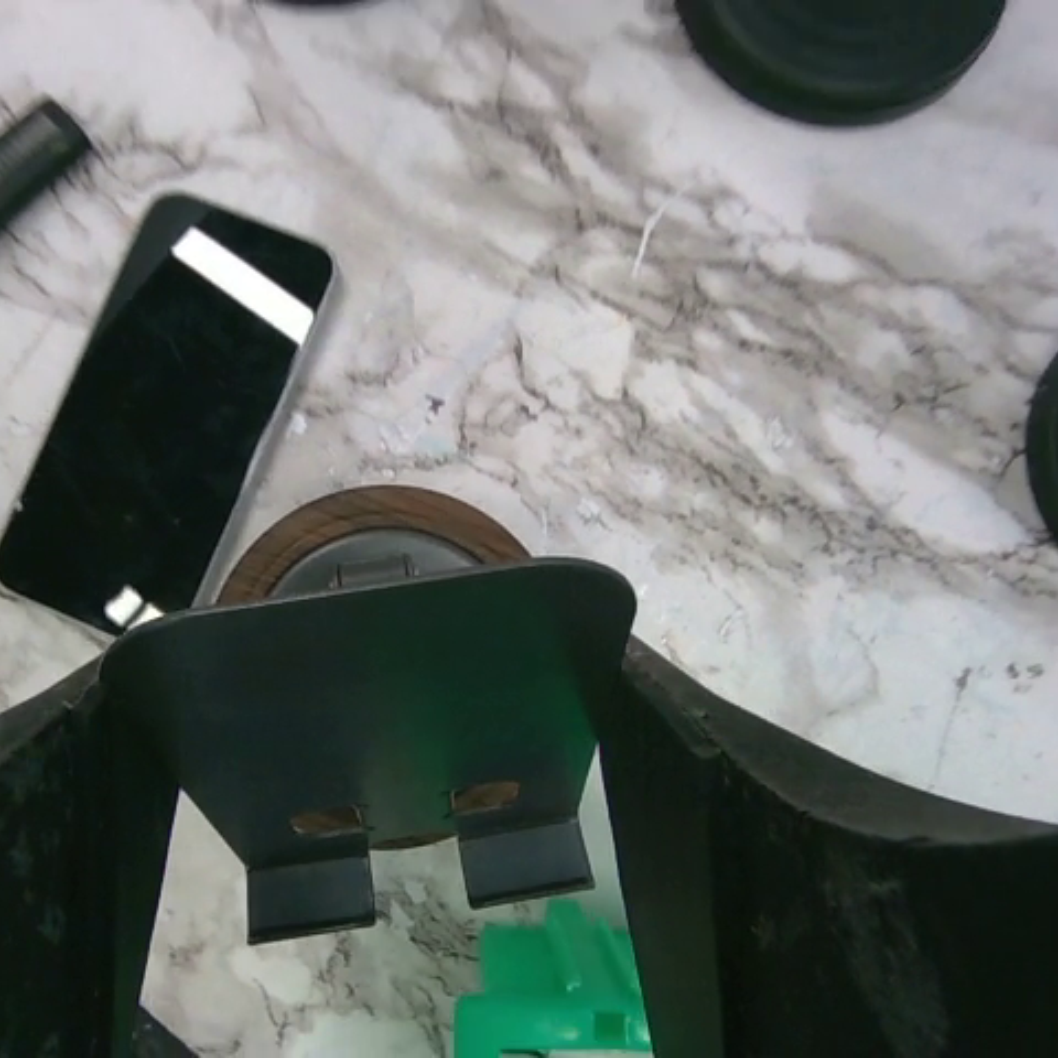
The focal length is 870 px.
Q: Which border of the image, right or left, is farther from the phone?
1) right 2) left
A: 1
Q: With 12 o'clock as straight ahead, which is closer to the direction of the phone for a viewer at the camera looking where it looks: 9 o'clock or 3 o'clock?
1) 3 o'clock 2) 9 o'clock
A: 2
